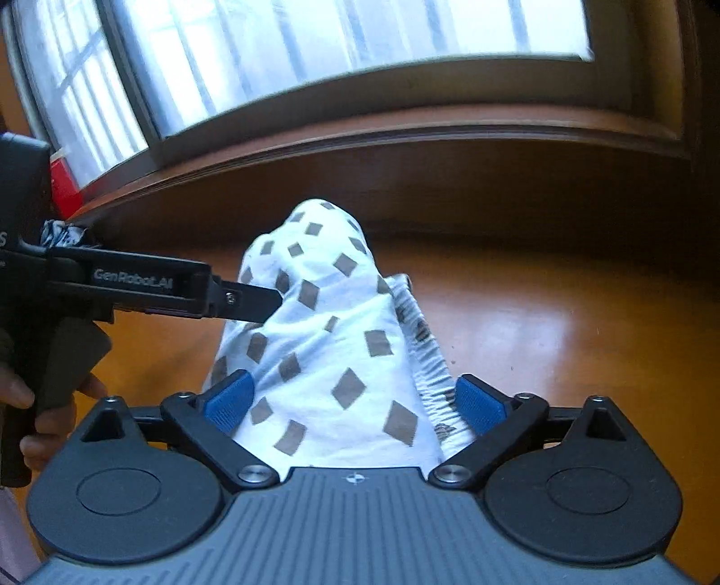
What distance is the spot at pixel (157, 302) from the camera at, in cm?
It's about 13.2 cm away.
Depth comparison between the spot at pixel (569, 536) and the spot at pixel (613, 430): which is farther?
The spot at pixel (613, 430), by depth.
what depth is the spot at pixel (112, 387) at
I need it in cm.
Somewhere near 24.6 cm.
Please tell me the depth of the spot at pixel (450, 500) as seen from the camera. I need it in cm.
It's 5.0 cm away.
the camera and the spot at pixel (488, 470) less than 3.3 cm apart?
no
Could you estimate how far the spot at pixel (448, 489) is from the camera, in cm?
Looks like 5.5 cm.
